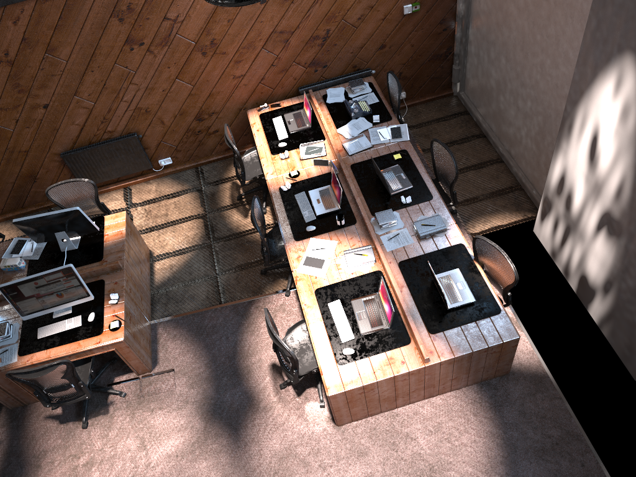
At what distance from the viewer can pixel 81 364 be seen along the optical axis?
551 centimetres

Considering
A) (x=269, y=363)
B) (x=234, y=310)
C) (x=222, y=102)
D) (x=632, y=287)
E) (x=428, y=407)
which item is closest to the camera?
(x=632, y=287)

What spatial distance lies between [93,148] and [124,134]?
0.43 metres

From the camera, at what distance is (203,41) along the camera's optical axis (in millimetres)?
6517

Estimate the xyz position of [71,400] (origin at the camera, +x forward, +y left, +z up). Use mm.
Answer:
(5300, 2370, -1563)

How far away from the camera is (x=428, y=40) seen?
7.27m

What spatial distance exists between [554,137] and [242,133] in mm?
4020

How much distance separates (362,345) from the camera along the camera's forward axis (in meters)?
4.89

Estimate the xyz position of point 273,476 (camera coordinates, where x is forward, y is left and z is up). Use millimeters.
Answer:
(5013, 404, -2168)

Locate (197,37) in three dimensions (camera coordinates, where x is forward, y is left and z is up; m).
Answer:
(6.46, 1.41, 2.36)

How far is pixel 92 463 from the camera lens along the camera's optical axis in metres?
5.32

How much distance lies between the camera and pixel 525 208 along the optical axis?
6.53 metres

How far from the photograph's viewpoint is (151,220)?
727cm

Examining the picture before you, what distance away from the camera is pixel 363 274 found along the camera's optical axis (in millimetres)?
5373

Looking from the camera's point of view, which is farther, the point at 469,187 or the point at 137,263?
the point at 469,187

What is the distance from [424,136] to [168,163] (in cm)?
356

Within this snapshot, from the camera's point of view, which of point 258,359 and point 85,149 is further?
point 85,149

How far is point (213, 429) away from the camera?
5.37 m

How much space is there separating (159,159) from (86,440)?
377 centimetres

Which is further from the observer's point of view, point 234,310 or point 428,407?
point 234,310

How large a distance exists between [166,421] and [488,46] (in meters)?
5.61

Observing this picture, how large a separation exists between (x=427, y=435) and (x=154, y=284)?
11.7ft

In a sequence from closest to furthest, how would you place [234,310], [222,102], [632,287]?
[632,287] < [234,310] < [222,102]
